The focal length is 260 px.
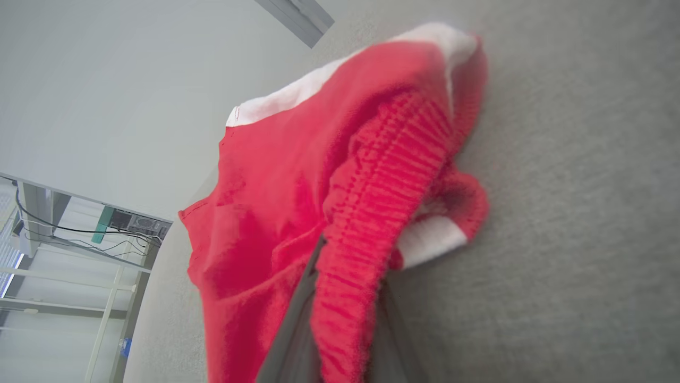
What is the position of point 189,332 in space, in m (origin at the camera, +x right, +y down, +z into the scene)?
(-0.140, 0.112, 0.243)

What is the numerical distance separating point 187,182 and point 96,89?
0.350 metres

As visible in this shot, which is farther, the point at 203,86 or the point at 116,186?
the point at 116,186

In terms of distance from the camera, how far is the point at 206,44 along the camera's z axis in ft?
1.731

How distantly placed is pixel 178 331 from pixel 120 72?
61.6cm

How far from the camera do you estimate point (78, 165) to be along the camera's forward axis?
78.5 centimetres

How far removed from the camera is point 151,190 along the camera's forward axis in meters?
0.911

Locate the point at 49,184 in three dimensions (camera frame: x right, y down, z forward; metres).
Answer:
(-0.943, -0.090, 0.814)

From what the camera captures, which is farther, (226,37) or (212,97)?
(212,97)

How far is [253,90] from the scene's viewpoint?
61.6cm

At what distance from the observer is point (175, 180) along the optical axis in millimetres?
875

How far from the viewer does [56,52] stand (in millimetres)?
517

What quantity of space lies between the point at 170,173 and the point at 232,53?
484 mm

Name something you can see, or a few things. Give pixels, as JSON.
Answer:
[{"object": "garment", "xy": [319, 186]}]

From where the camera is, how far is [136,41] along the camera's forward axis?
514 mm

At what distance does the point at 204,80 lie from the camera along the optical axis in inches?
23.28

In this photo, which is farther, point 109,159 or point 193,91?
point 109,159

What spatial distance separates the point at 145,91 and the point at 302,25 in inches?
15.90
